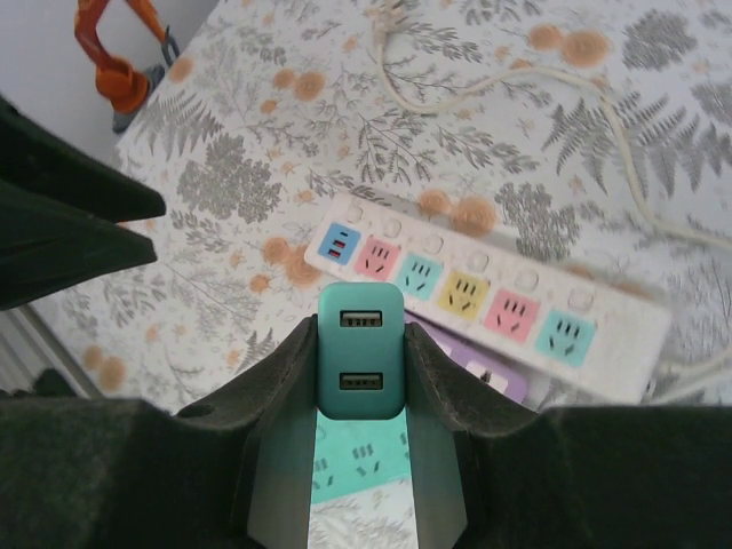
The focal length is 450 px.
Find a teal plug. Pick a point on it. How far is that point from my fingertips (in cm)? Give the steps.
Where the fingertips would meet: at (363, 330), depth: about 14.9 cm
Teal plug: at (360, 349), depth: about 13.1 cm
Ahead = object depth - fingertip depth = 13.1 - 14.9 = -1.8 cm
Right of the fingertips: about 0.0 cm
Down from the fingertips: about 0.3 cm
Total distance = sqrt(ahead^2 + right^2 + down^2) = sqrt((-1.8)^2 + 0.0^2 + 0.3^2) = 1.8 cm
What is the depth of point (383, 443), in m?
0.355
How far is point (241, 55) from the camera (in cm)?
58.3
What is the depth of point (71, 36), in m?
0.577
